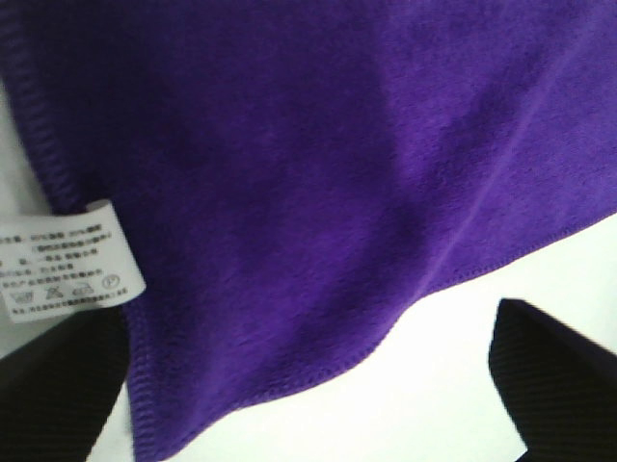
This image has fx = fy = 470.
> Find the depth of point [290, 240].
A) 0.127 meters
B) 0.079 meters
A) 0.127 meters
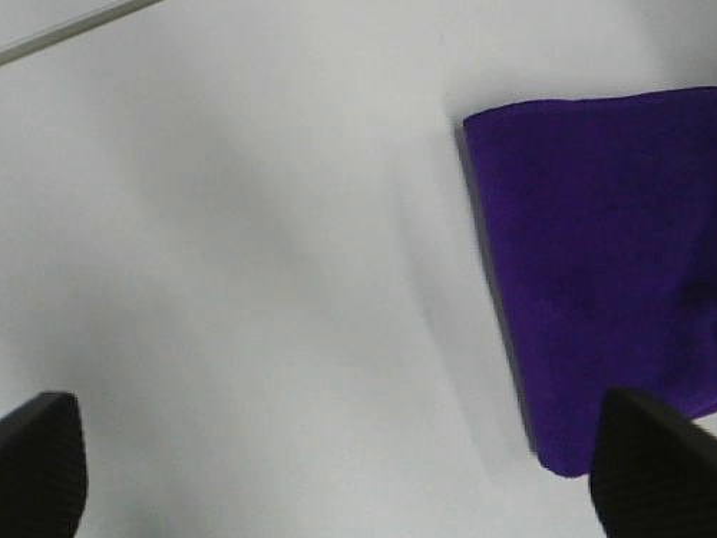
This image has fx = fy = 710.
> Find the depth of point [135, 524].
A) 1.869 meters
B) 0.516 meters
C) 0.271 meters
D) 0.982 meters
C) 0.271 meters
